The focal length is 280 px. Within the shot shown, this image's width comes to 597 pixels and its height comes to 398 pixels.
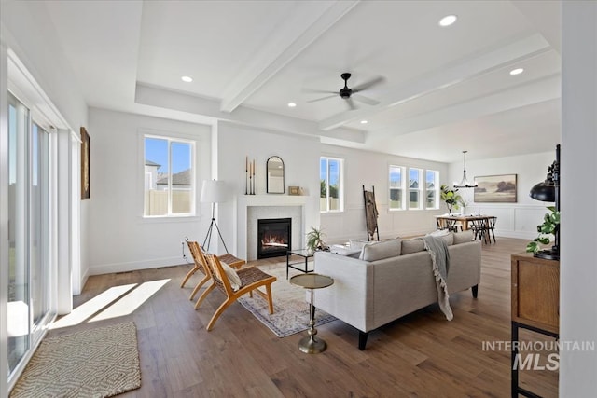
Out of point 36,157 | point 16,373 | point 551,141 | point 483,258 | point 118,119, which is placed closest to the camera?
point 16,373

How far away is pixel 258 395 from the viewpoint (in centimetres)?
179

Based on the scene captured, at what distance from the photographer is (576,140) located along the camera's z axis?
1.20 m

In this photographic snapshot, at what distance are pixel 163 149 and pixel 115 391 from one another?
4152 millimetres

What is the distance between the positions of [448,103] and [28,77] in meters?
5.51

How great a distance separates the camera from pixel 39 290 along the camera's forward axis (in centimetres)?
263

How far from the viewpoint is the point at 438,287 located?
2.88 meters

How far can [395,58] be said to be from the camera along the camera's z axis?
138 inches

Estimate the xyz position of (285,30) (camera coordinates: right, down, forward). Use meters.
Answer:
(-0.13, -1.77, 2.91)

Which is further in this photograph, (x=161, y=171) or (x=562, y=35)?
(x=161, y=171)

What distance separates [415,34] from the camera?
2.98 meters

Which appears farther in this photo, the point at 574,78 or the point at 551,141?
the point at 551,141

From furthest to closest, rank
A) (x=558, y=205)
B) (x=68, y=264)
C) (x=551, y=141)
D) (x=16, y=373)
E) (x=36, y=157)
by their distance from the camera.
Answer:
(x=551, y=141)
(x=68, y=264)
(x=36, y=157)
(x=16, y=373)
(x=558, y=205)

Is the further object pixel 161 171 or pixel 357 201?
pixel 357 201

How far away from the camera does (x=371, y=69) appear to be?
3799mm

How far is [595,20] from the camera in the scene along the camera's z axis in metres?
1.15

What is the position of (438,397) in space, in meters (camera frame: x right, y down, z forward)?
(0.89, 1.26, 1.76)

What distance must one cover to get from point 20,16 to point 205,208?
396 centimetres

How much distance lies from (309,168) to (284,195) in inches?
37.1

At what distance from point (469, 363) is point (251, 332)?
1.82 metres

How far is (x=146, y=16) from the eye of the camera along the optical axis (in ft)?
8.83

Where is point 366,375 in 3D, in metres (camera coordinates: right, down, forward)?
(0.48, 1.26, 1.99)

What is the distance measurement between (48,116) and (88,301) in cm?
218
